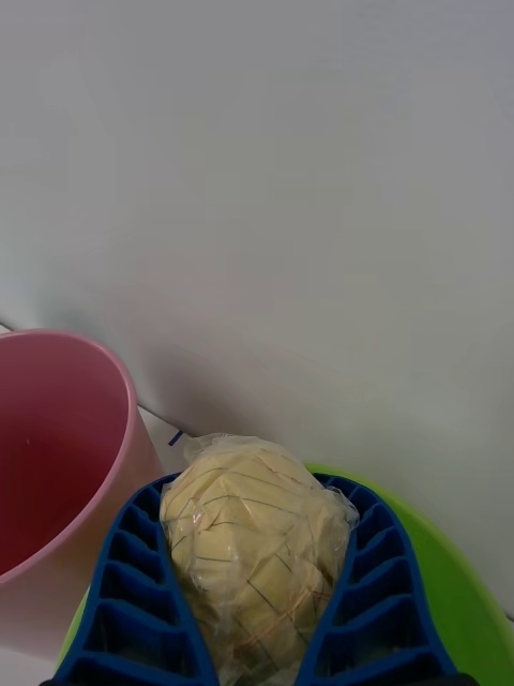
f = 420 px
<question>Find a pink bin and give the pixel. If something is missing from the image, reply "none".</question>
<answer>(53, 473)</answer>
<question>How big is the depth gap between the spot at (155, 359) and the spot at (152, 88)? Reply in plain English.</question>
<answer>Roughly 7.4 inches farther from the camera.</answer>
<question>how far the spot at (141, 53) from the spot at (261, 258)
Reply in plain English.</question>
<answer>Roughly 5.2 inches.</answer>
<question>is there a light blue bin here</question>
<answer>nope</answer>
